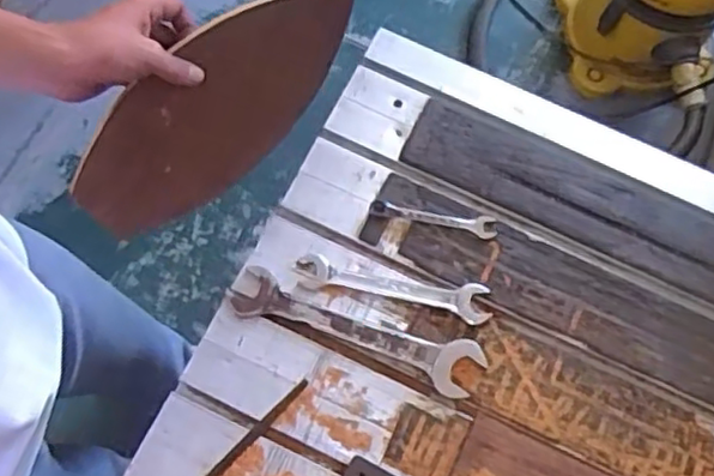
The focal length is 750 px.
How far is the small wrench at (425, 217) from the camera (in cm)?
77.9
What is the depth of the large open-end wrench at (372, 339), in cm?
73.1
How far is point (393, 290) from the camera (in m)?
0.750
